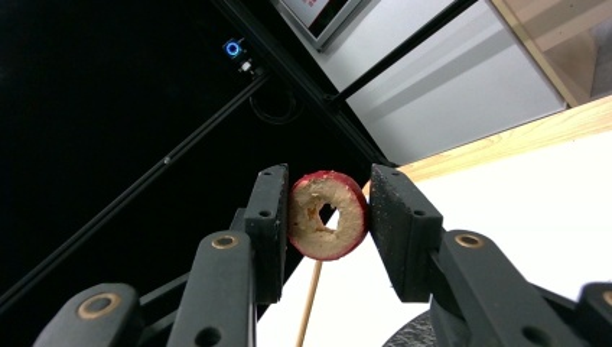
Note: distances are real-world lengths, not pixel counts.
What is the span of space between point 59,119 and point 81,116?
65mm

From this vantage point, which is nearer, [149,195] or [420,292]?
[420,292]

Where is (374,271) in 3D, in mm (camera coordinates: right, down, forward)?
(88, 122, 395)

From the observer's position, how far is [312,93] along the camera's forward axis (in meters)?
1.551

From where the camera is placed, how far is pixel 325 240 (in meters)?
0.111

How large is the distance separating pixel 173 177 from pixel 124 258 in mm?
343

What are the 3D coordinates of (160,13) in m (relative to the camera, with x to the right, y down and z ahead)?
(-0.631, -0.705, 1.366)

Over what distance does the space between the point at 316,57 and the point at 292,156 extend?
0.613m

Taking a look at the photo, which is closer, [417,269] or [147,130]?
[417,269]

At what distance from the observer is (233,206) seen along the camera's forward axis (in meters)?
1.373

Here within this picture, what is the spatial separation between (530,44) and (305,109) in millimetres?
999

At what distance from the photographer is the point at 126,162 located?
3.881 feet

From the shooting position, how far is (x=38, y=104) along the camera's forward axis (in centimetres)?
108.1

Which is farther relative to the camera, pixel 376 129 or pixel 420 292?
pixel 376 129

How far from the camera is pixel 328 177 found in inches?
4.42

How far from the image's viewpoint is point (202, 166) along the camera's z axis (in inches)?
52.35

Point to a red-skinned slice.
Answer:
(328, 214)

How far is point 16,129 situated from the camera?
103.9 cm
